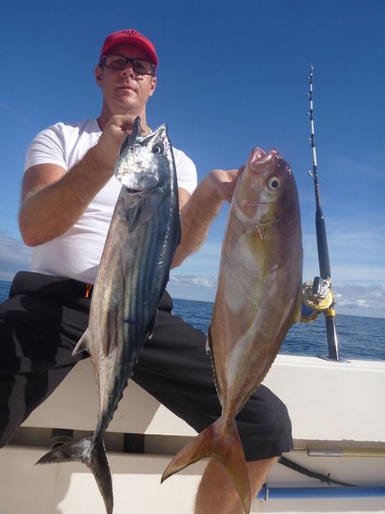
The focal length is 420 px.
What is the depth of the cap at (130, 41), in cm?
122.8
